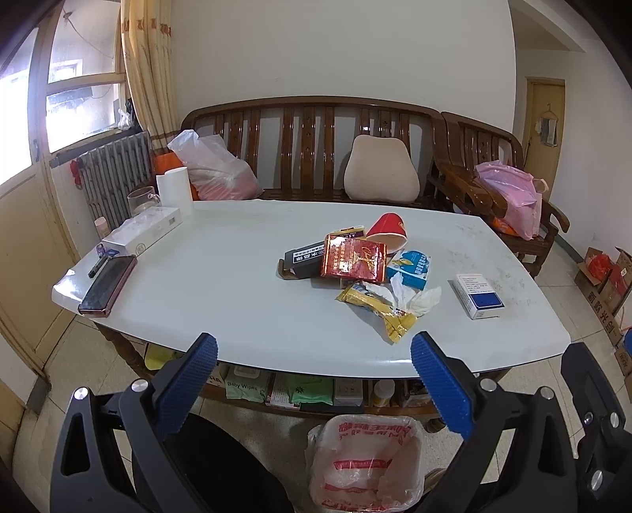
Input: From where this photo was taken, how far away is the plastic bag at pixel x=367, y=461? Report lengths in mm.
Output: 497 mm
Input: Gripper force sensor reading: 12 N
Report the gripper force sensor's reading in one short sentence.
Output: The gripper force sensor reads 12 N.
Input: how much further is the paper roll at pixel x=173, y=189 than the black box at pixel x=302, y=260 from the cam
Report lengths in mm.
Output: 154 mm
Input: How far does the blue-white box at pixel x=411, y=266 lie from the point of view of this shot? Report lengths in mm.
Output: 336 mm
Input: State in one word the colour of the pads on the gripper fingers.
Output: Blue
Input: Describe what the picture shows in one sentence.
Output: A living room with a white table holding a small pile of packages and other items, wooden seating behind it, and two robot grippers in the foreground.
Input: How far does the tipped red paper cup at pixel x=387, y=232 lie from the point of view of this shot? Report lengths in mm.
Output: 395 mm
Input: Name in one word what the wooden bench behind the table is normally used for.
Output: Sitting
